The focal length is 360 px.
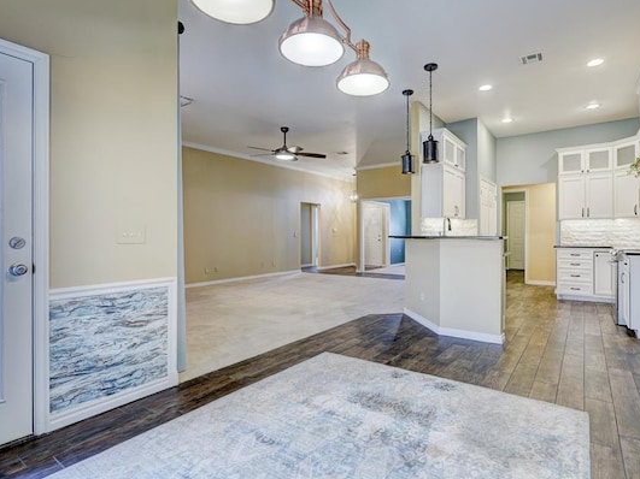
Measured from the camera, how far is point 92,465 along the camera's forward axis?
1.87m

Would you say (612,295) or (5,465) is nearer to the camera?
(5,465)

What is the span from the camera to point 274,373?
2912 mm

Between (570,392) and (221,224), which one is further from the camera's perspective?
(221,224)

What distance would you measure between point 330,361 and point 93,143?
2383 mm

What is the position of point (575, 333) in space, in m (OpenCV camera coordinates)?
(2.85, 1.05, 3.79)

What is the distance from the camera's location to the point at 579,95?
4.84 metres

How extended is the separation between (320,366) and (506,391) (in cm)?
143

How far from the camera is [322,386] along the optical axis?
8.60 ft

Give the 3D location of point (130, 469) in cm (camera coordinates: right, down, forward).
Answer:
(-91, 112, 181)

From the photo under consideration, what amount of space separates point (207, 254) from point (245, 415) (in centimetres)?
617

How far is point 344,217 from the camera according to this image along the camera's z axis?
11.8 metres

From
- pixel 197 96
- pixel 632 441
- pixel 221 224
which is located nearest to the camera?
pixel 632 441

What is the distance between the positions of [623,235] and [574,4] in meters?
4.58

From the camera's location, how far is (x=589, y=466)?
5.44ft

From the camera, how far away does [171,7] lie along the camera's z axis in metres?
2.73

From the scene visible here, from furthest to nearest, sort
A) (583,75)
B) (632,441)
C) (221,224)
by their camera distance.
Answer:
(221,224)
(583,75)
(632,441)

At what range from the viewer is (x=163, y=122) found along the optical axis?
2657 millimetres

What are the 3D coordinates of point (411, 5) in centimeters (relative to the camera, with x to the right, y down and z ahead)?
(81, -205, 304)

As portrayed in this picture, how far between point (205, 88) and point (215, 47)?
3.88 feet

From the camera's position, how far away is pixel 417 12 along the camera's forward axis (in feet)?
10.3

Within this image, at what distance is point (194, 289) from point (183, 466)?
596cm

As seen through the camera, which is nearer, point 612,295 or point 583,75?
point 583,75
